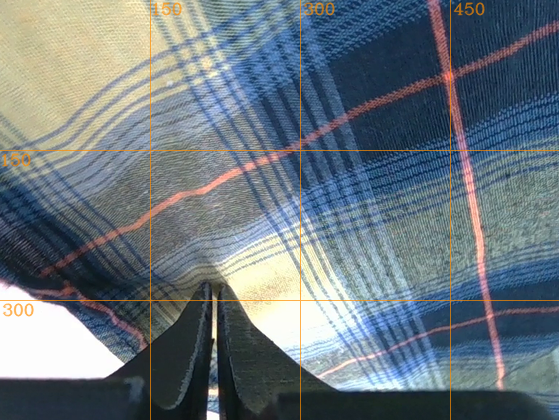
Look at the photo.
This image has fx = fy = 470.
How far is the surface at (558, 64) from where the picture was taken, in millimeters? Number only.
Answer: 114
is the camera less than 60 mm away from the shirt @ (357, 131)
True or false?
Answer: False.
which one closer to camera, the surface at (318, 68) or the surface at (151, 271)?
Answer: surface at (318, 68)
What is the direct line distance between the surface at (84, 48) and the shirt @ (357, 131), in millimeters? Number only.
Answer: 66
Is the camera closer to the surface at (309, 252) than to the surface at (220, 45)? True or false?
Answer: False.
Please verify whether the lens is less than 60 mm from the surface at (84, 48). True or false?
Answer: False.
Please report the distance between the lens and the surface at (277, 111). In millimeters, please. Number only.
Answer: 113
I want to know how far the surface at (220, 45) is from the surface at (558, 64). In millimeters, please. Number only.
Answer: 75
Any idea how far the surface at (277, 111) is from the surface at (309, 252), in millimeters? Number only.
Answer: 47
